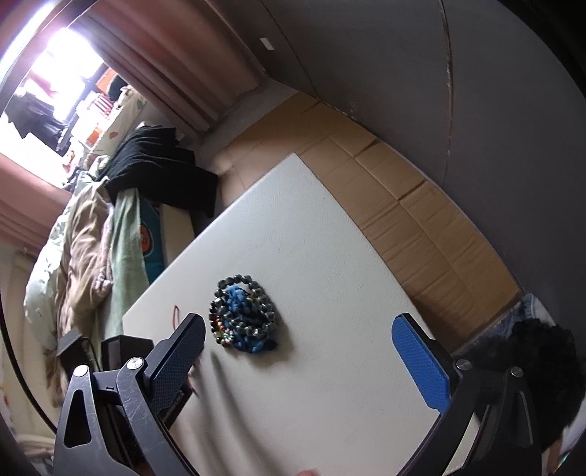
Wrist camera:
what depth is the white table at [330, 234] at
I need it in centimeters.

I'd estimate 19.6cm.

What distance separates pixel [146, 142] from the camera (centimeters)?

I'd estimate 79.9cm.

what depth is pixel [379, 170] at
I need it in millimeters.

Its depth is about 685mm.

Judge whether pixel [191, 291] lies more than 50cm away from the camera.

no

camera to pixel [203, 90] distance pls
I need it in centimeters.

It's roughly 107.9cm from the lens.

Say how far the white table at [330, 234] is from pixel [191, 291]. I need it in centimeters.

I get 18.7cm.

